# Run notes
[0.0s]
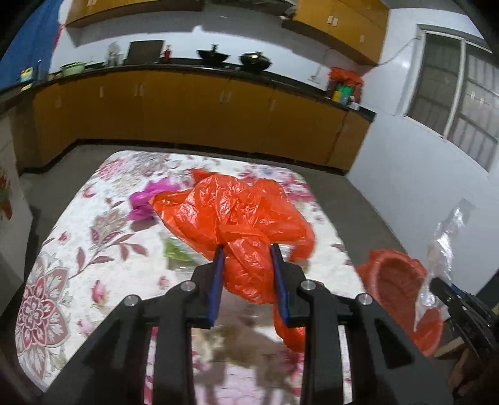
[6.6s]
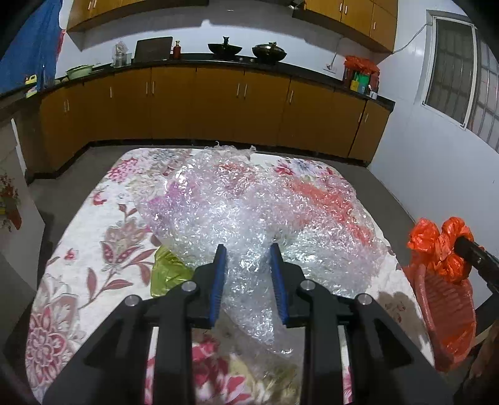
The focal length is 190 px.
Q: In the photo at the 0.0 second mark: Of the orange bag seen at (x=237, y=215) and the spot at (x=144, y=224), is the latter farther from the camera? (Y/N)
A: Y
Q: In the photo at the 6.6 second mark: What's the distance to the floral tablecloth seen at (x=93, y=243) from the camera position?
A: Looks like 0.20m.
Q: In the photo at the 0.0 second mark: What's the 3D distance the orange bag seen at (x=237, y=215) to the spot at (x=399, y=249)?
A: Roughly 1.72m.
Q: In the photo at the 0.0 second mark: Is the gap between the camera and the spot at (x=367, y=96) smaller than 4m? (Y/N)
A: Y
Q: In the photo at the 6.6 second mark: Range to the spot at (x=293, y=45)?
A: I'd say 1.48m.
